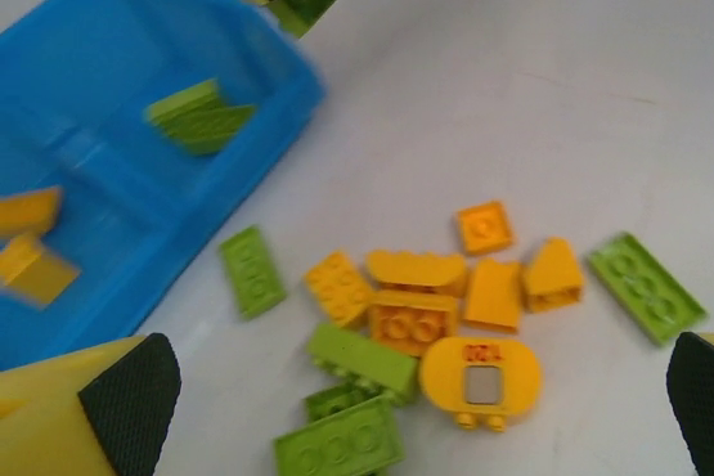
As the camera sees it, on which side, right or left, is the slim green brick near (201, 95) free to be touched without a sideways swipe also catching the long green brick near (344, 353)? left
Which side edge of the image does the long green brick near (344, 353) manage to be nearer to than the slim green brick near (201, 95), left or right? right
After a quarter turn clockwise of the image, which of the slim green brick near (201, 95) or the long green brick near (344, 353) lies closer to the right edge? the slim green brick
